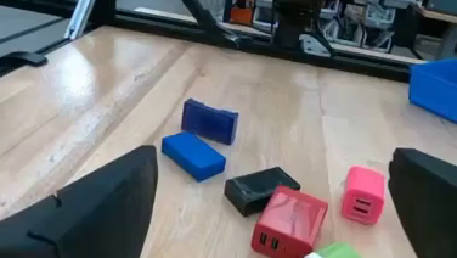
TCP line-up move for the blue block near (202, 162):
4.0 centimetres to the left, 13.5 centimetres down
TCP line-up move for the green block near (340, 254):
6.3 centimetres to the right, 14.2 centimetres down
TCP line-up move for the red plug adapter near (288, 224):
3.1 centimetres to the right, 13.9 centimetres down
sensor-to-green block near (340, 254) distance:
26.9 centimetres
